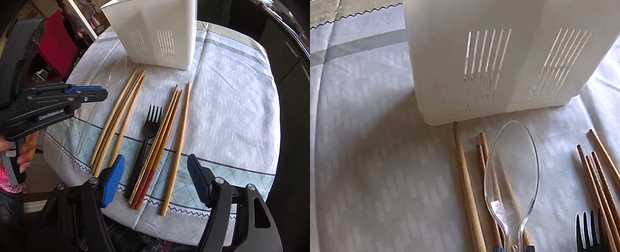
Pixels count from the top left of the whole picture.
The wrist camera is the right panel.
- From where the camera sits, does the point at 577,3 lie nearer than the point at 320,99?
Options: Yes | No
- Yes
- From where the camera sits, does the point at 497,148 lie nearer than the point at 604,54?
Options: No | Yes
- No
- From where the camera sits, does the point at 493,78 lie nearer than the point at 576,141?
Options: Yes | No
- Yes
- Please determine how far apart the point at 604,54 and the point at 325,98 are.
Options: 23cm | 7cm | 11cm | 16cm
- 23cm
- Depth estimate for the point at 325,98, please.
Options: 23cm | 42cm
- 23cm
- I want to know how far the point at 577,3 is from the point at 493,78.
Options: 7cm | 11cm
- 7cm
